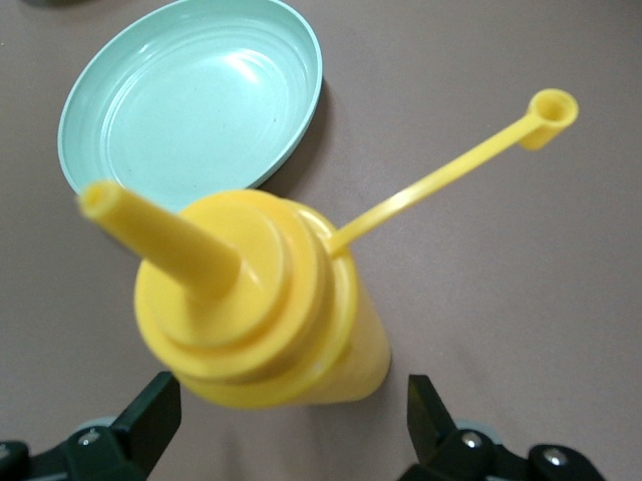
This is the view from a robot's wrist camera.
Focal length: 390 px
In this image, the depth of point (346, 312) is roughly 7.8 centimetres.
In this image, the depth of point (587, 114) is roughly 23.1 centimetres.
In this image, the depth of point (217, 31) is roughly 31.3 centimetres.
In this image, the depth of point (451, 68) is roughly 26.4 centimetres.
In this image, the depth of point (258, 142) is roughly 26.7 centimetres.
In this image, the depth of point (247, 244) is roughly 7.0 centimetres.
